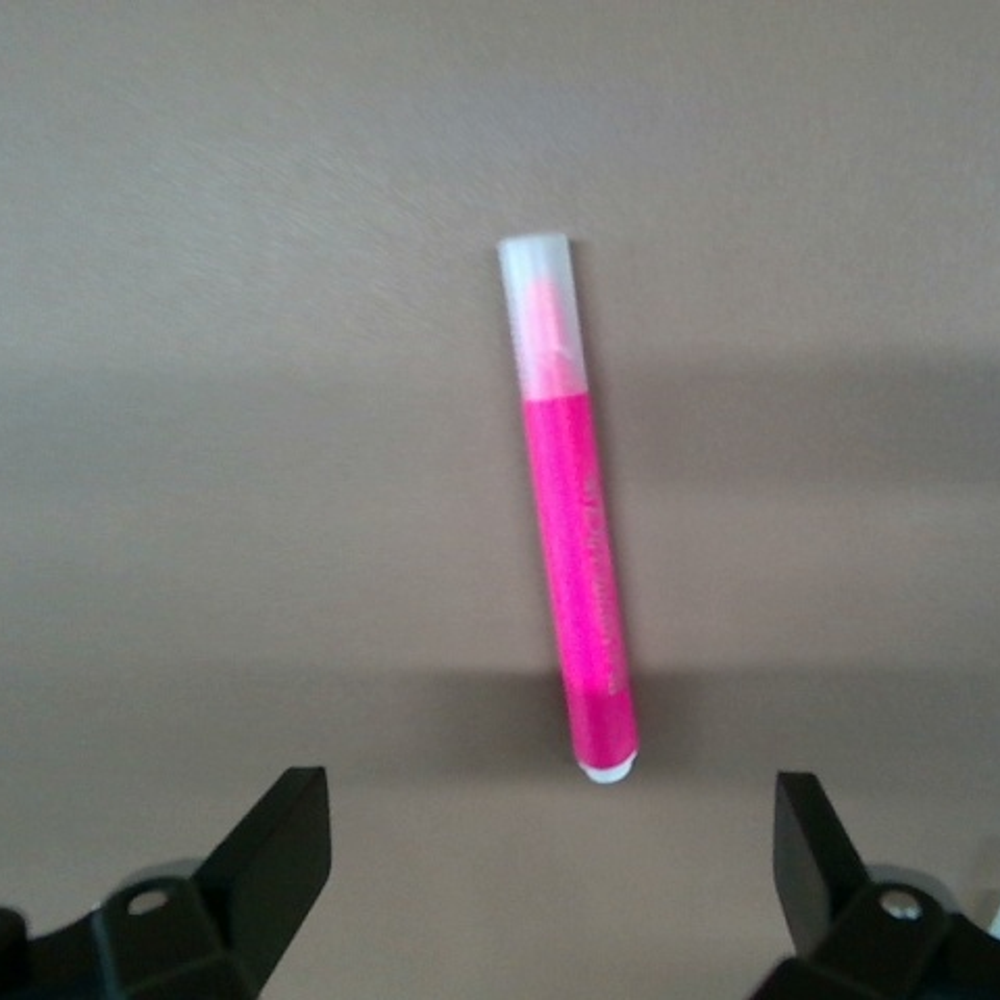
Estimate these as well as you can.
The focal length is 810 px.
Operator: Could you work out how far sideways the hand must move to line up with the pink pen @ (536, 261), in centimeters?
Robot: left by 0.6 centimeters
Operator: Tool tip moves 4 centimeters along its heading. Still short of the pink pen @ (536, 261) afterwards?
Robot: nope
Operator: What vertical jog, in the gripper frame, puts the fingertips in line with the pink pen @ (536, 261), in centimeters?
Robot: up by 11.1 centimeters
